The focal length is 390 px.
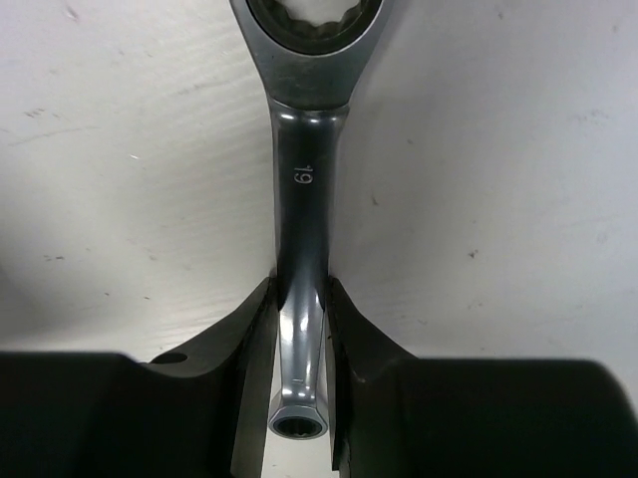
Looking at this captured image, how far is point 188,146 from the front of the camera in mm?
114

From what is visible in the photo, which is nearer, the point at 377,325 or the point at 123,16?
the point at 123,16

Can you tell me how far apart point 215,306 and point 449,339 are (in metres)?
0.100

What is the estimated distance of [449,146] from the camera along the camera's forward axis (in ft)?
0.360

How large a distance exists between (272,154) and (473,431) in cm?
9.7

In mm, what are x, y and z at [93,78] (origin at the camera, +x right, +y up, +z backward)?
(-60, 44, -103)

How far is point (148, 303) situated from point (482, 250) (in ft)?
0.435

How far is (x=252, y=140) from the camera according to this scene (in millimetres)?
112

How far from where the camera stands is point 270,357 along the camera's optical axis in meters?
0.131

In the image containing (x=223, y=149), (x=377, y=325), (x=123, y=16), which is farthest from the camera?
(x=377, y=325)

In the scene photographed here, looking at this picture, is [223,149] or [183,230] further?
[183,230]

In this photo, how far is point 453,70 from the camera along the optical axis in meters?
0.097

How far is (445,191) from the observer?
119 millimetres

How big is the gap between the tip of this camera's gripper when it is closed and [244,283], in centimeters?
2.3

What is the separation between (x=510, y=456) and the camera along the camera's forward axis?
0.029m

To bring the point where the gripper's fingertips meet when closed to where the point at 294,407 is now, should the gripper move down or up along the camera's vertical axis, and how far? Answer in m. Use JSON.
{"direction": "down", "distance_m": 0.058}

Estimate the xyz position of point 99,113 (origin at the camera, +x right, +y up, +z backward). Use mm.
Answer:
(-62, 37, -109)

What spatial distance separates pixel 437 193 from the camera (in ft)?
0.394

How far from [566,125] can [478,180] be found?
1.02 inches

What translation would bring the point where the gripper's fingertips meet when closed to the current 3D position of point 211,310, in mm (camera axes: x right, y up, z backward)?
(-39, -11, -13)

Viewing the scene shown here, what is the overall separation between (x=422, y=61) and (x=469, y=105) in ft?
0.057

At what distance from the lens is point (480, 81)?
98 mm

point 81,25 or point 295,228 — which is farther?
point 295,228

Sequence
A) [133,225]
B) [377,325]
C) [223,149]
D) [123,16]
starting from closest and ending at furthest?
[123,16] < [223,149] < [133,225] < [377,325]

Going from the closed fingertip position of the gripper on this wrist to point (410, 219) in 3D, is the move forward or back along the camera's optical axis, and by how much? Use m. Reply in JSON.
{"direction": "back", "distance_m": 0.023}

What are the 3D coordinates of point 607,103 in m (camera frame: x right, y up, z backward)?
(0.074, 0.037, -0.099)

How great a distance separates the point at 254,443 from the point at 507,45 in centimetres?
11.8
